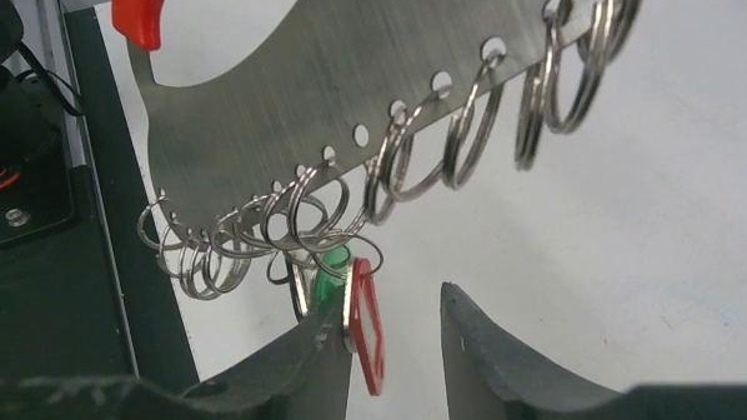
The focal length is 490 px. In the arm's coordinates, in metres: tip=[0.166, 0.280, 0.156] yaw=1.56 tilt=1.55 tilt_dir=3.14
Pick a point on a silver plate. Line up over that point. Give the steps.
Silver plate: at (395, 9)
Spot straight below the gripper: (396, 297)
Gap right in the picture ≈ 0.002 m
Gap up in the picture ≈ 0.005 m
Picture right, in the arm's axes = (cos(yaw), sin(yaw)) = (cos(1.56), sin(1.56)) = (0.011, 1.000)
Picture up, in the arm's axes = (-sin(yaw), cos(yaw)) = (-1.000, 0.011)
Move = gap right × picture right + gap up × picture up = 0.002 × (0.011, 1.000) + 0.005 × (-1.000, 0.011) = (-0.005, 0.002) m
Goal = tip + move = (0.166, 0.280) + (-0.005, 0.002) = (0.161, 0.282) m
Length of the move = √((-0.005)² + 0.002²) = 0.005 m
Already lined up (within 0.02 m)? 0.005 < 0.02, so yes
